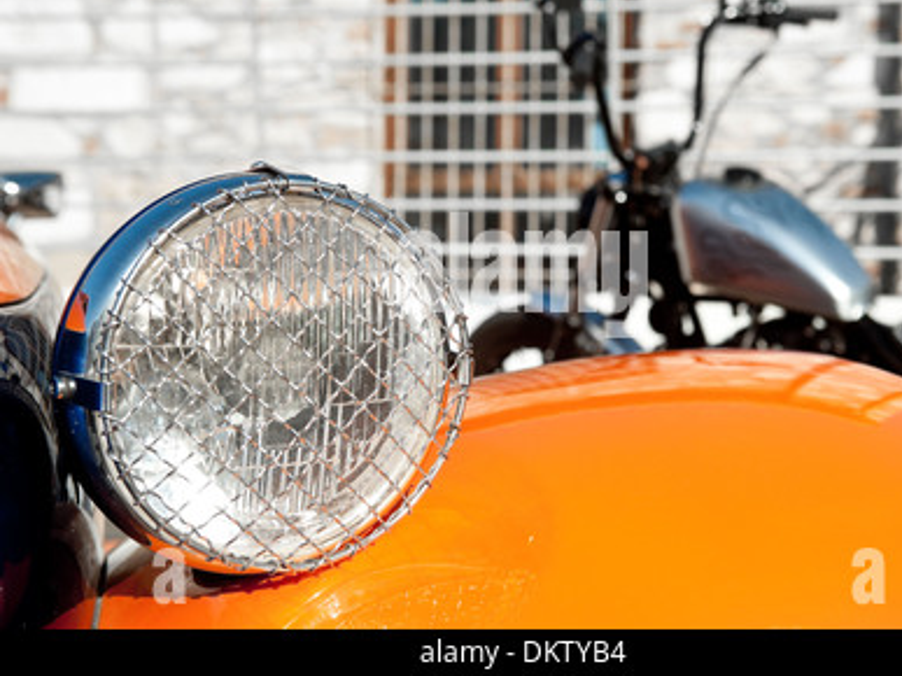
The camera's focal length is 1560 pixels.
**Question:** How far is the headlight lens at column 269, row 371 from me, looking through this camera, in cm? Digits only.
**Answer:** 71.1

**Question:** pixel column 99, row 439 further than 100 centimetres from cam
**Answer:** no

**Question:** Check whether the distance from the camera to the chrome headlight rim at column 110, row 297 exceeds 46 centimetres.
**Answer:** yes

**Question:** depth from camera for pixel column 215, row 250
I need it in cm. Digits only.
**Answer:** 70.1

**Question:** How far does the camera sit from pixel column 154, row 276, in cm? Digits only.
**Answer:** 69.1

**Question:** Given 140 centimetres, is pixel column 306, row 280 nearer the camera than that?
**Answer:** yes

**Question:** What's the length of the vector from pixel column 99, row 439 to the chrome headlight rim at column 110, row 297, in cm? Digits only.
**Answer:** 6.2

